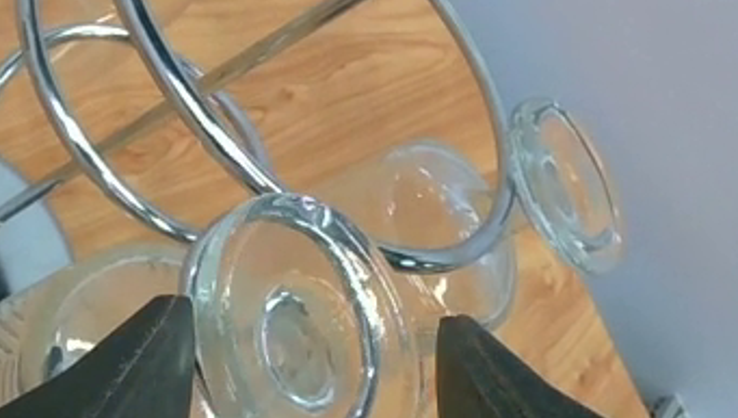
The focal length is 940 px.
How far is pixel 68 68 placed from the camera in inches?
18.07

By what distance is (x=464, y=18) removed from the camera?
868mm

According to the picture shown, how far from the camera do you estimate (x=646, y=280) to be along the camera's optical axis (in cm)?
85.0

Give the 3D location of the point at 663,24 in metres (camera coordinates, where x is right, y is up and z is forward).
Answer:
(0.241, 0.152, 0.785)

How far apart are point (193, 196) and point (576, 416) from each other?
413mm

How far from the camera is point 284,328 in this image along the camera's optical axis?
15.7cm

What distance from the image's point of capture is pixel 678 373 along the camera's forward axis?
2.823ft

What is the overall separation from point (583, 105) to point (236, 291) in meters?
0.721

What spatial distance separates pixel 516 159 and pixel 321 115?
35.8cm

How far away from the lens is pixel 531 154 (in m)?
0.266

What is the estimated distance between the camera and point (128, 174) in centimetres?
46.6

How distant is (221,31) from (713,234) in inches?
18.59

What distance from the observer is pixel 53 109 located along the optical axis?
217mm

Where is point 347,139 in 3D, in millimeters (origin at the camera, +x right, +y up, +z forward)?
(-16, 46, 622)

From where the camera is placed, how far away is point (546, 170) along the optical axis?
0.888ft

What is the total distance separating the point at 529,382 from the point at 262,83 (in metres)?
0.484

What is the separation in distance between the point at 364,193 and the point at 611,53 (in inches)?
22.83

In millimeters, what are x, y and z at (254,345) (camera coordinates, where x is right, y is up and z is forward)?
(-19, -22, 151)
